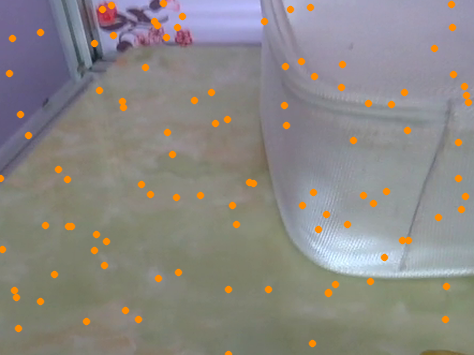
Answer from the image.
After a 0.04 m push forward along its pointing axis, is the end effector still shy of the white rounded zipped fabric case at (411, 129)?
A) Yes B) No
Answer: A
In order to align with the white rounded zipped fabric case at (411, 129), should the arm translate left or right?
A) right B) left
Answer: A
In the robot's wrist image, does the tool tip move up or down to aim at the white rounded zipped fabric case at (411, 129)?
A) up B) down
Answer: A
